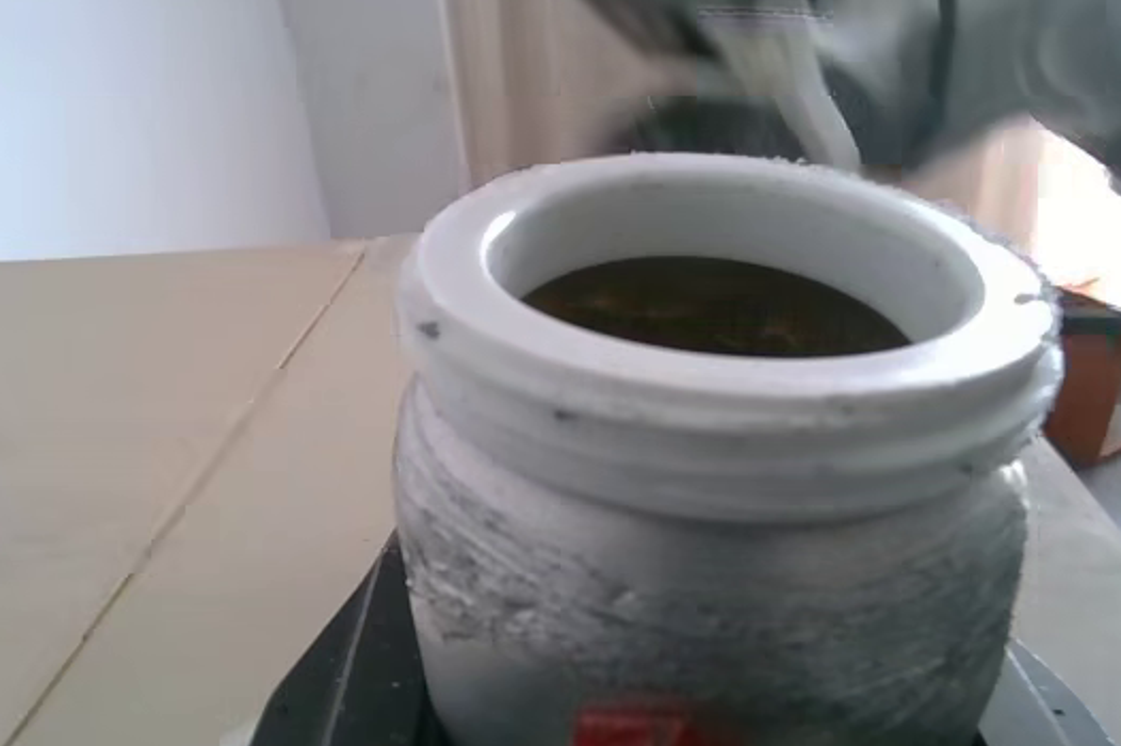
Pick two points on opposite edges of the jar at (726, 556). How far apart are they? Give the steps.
Physical size ≈ 4.4 cm
Edge pixels: (405, 556), (1021, 556)
Size in pixels = 1021 - 405 = 616 px
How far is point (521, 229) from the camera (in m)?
0.061
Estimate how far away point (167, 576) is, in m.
0.344
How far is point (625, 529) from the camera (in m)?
0.051
